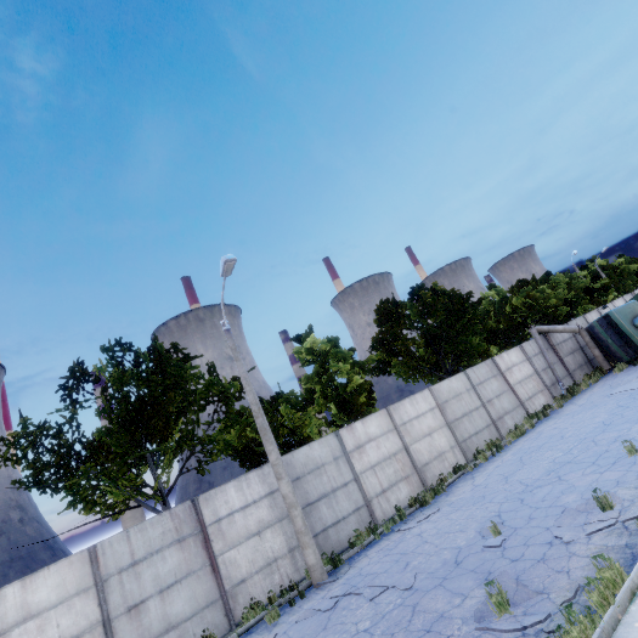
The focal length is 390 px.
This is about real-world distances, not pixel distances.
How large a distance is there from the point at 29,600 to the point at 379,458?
38.1 feet

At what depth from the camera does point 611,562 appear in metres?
6.29

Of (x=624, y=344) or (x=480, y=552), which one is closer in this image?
(x=480, y=552)

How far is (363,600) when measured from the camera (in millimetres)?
9674

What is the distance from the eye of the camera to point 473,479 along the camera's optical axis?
1547 centimetres

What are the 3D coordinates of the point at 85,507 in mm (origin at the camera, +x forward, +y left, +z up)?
(14770, 8678, -7002)

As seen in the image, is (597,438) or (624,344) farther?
(624,344)

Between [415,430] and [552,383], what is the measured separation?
37.8ft

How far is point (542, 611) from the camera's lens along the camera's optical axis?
643 centimetres

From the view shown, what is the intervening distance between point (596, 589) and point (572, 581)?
961 mm

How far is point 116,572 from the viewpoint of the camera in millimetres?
11064

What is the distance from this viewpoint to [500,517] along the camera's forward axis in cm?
1079

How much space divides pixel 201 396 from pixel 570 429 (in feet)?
49.9

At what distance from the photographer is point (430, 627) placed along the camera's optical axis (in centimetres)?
740

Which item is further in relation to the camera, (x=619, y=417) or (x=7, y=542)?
(x=7, y=542)

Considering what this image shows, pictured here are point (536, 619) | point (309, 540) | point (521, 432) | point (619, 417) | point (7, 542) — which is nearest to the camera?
point (536, 619)

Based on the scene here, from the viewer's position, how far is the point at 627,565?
656 centimetres

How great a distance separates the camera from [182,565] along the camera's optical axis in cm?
1181

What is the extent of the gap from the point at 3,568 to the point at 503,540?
81.7 metres

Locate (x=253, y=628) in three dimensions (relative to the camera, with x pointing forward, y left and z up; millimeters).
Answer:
(11121, 1808, -8496)

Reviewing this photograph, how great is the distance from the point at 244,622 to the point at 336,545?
3690 mm

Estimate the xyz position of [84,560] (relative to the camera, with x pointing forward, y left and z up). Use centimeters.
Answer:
(1087, 637, -657)

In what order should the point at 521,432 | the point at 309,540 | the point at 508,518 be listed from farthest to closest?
the point at 521,432 > the point at 309,540 > the point at 508,518
